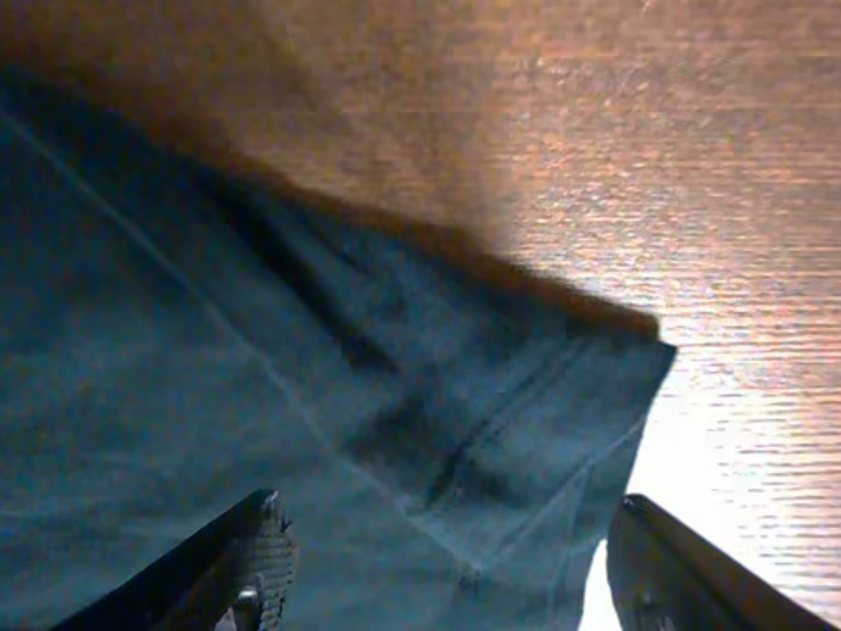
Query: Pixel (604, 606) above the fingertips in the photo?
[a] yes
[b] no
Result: b
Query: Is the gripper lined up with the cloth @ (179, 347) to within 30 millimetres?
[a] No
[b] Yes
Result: a
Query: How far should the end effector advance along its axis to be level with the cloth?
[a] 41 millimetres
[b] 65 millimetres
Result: a
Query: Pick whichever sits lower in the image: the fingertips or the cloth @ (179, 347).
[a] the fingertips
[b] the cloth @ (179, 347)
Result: a
